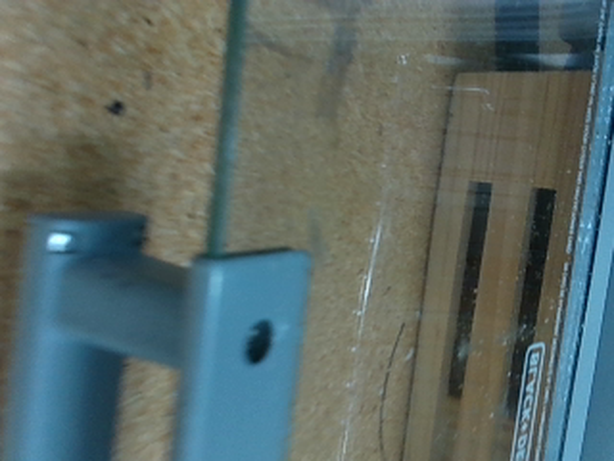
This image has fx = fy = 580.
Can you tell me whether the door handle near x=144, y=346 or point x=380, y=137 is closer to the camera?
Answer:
The door handle near x=144, y=346
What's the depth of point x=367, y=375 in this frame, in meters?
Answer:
About 0.230 m
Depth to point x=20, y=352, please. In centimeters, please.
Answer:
About 10.6 cm
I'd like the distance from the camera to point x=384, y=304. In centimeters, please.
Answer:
About 23.2 cm
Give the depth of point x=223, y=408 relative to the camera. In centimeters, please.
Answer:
About 8.4 cm
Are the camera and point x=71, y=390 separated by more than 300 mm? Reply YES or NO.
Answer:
NO
